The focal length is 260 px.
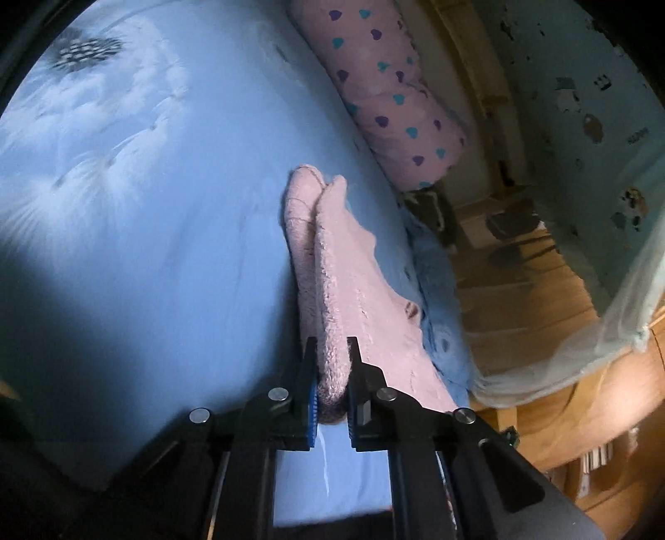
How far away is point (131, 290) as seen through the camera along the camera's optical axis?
6.9 cm

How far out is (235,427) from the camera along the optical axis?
0.061 m

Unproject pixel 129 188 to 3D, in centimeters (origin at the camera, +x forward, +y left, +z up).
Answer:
(7.4, 8.1, 3.6)

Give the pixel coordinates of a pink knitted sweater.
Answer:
(353, 290)

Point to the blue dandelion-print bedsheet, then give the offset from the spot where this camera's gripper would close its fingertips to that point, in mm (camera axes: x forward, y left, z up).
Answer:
(166, 249), offset (-41, 68, 47)

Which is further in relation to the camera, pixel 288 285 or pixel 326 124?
pixel 326 124

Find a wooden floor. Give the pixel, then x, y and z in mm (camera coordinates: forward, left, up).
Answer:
[540, 324], at (784, -867, -194)

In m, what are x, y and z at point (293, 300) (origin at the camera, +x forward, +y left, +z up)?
(0.166, 0.025, -0.015)

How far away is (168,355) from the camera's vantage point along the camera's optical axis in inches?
3.05

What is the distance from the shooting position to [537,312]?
0.831 meters

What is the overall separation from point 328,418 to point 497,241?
1480 millimetres

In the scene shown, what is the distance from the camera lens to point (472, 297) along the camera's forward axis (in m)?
1.064

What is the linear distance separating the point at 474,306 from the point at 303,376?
3.772 ft

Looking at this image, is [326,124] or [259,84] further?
[326,124]

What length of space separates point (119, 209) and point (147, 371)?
0.061m

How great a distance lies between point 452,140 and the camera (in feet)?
2.501

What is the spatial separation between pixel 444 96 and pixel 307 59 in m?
0.957

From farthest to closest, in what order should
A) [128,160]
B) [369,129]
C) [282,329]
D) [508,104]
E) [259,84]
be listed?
1. [508,104]
2. [369,129]
3. [259,84]
4. [282,329]
5. [128,160]

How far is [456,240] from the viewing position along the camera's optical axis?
1.360 metres

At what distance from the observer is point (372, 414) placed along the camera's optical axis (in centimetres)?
7.1
